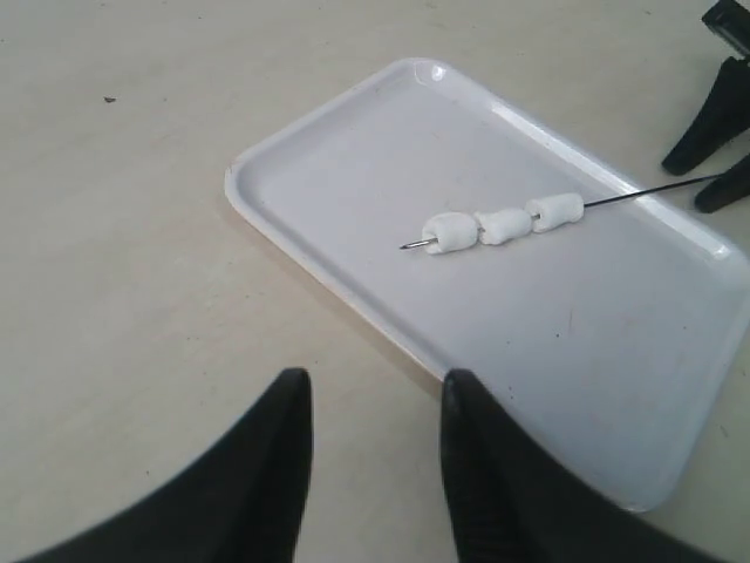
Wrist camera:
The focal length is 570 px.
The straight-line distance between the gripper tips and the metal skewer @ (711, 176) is 35 cm.
